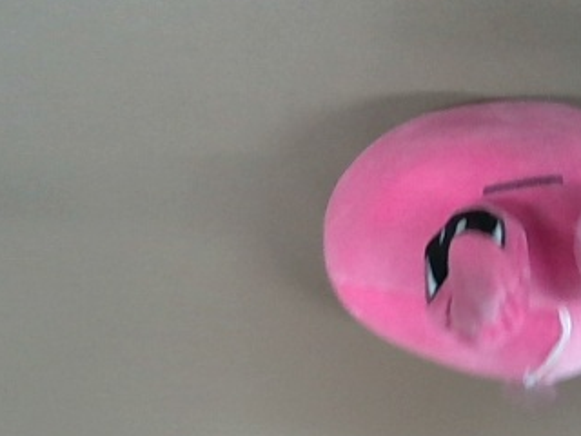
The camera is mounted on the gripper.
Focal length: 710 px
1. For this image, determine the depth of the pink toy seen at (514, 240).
~26.0 cm
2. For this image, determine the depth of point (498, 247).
~25.3 cm
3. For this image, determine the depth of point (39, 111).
~45.2 cm
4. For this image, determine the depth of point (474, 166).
~31.0 cm
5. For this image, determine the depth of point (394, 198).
~32.4 cm
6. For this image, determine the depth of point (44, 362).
~51.8 cm
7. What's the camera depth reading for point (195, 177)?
~45.4 cm
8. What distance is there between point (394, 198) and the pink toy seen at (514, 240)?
~7.6 cm
